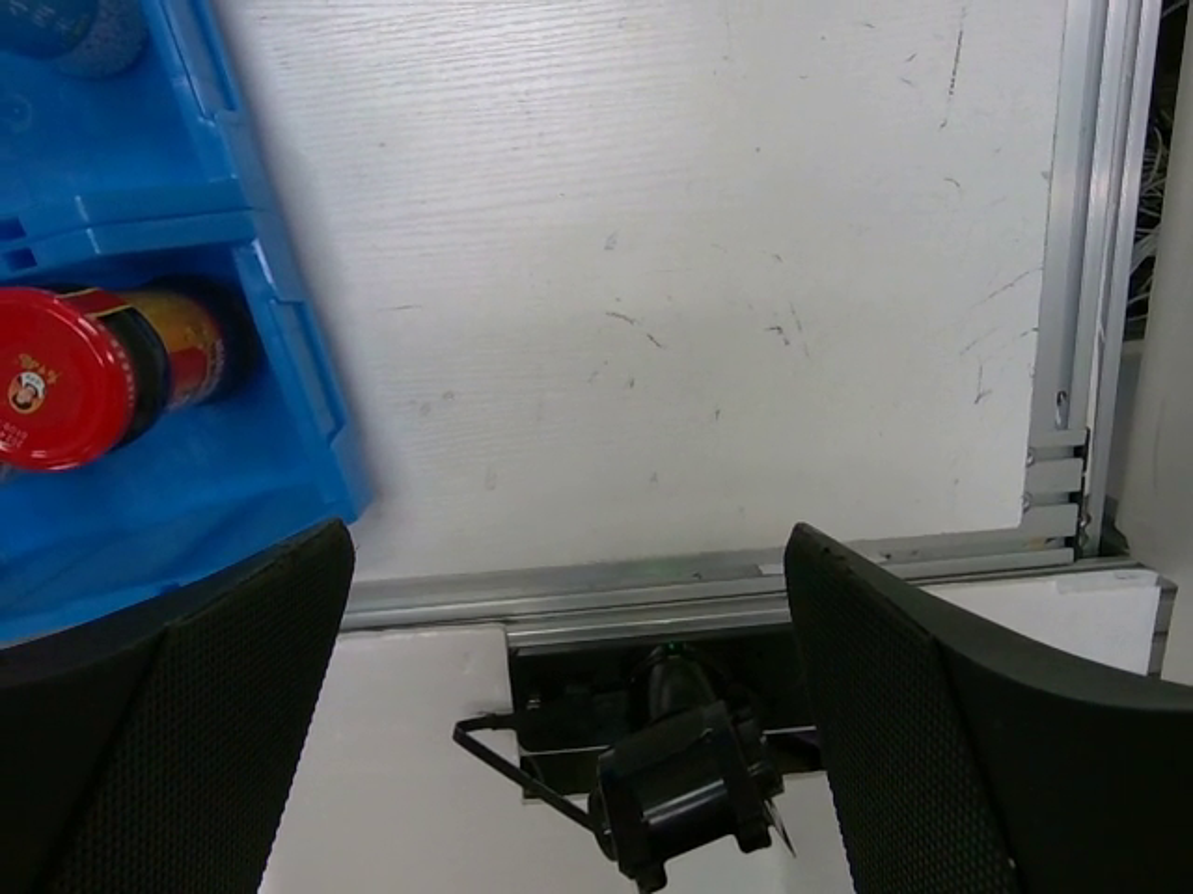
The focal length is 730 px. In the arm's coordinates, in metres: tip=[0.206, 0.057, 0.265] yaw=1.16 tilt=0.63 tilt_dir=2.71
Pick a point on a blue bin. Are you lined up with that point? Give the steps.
Blue bin: pixel (163, 138)
Going straight down, the gripper lands at: (577, 369)
Gap right in the image ≈ -0.206 m
Gap up in the image ≈ 0.115 m
Image right, in the arm's axes = (cos(yaw), sin(yaw)) = (cos(1.16), sin(1.16)) = (0.399, 0.917)
Image up, in the arm's axes = (-sin(yaw), cos(yaw)) = (-0.917, 0.399)
Move = gap right · image right + gap up · image up = -0.206 · (0.399, 0.917) + 0.115 · (-0.917, 0.399) = (-0.188, -0.143) m
Goal = tip + move = (0.206, 0.057) + (-0.188, -0.143) = (0.018, -0.086) m
Distance to move = √((-0.188)² + (-0.143)²) = 0.236 m
Lined up (within 0.02 m)? 0.236 ≥ 0.02, so no
